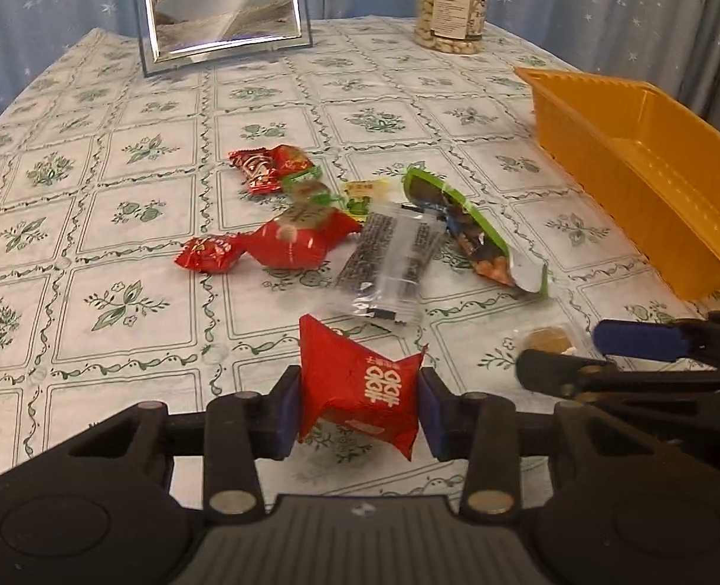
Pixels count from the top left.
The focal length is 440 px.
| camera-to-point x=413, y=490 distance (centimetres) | 16.8 |
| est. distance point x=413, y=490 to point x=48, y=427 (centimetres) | 17.1 |
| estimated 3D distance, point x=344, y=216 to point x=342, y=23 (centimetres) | 55.4 |
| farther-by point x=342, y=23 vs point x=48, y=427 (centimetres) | 46.3 |
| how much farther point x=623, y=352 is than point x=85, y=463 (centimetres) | 12.5 |
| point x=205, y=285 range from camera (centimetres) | 23.6 |
